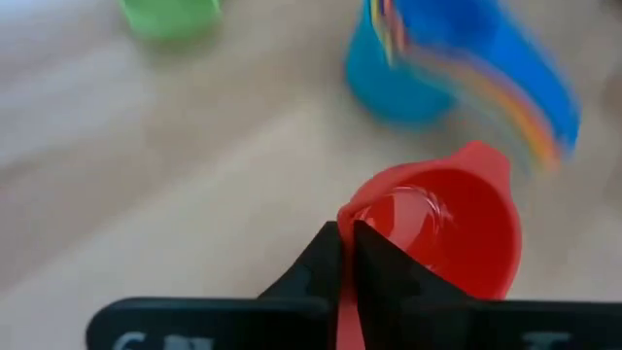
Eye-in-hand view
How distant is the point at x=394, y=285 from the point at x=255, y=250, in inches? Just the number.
4.7
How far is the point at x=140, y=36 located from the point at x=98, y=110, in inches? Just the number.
2.4
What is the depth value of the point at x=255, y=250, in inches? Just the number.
6.7
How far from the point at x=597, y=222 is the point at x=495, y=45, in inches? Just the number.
6.1
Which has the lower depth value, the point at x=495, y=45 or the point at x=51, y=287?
point at x=51, y=287
